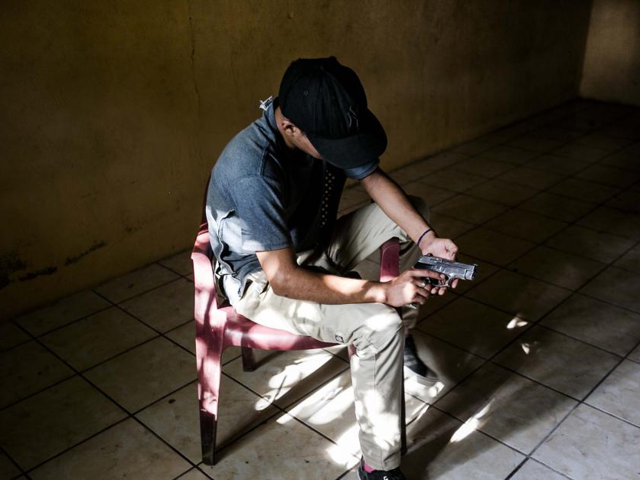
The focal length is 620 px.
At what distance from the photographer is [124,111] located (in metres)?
2.73

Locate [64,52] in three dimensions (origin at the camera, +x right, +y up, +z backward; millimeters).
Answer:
(-1023, 752, -2482)

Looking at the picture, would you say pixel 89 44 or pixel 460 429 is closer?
pixel 460 429

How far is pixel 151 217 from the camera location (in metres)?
2.99

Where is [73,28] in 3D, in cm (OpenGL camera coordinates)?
(-99, 85, -248)

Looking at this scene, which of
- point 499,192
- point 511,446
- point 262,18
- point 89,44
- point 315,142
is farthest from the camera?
point 499,192

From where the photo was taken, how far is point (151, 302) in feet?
8.93

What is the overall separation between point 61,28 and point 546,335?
227 cm

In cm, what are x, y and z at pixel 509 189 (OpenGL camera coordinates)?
(119, 32, -384)

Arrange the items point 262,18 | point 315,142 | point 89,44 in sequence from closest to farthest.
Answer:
point 315,142 < point 89,44 < point 262,18

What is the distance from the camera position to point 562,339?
7.89ft

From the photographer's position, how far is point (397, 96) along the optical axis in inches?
159

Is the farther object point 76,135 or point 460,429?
point 76,135

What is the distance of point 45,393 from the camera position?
219 centimetres

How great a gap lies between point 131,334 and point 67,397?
0.39 metres

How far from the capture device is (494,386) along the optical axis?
7.11ft

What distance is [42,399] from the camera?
7.11 feet

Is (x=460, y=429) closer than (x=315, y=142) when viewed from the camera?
No

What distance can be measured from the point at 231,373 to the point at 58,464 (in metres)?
0.64

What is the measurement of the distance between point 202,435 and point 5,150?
4.65 feet

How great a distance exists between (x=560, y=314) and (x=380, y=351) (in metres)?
1.30

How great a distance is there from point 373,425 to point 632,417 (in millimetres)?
947

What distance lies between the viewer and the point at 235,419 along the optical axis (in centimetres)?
206
